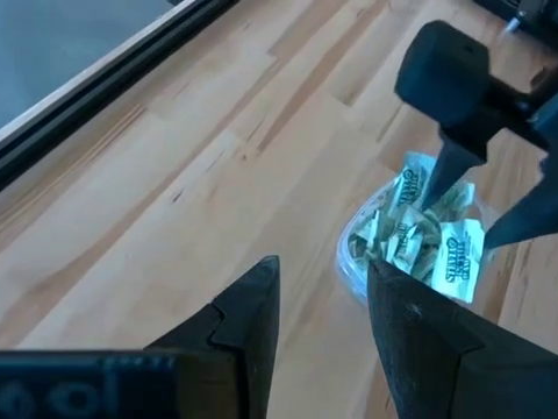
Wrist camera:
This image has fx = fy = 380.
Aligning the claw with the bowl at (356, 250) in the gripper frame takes 4 cm right and 7 cm down.
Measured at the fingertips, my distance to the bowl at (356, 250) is 19 cm.
